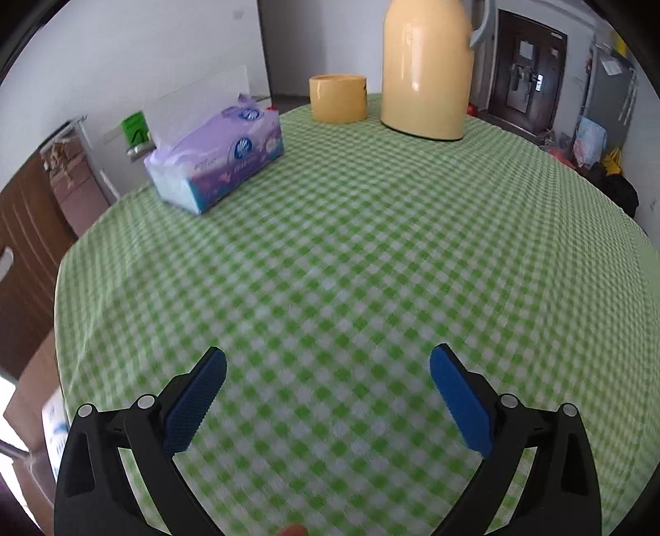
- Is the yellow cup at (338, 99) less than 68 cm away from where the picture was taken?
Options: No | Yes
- Yes
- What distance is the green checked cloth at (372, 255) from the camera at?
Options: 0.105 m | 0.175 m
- 0.175 m
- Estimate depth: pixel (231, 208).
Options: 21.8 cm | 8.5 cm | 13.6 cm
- 21.8 cm
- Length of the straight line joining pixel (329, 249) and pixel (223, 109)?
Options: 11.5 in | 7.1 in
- 7.1 in
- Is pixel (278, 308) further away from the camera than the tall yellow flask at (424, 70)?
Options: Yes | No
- No
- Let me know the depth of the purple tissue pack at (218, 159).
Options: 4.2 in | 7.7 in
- 7.7 in
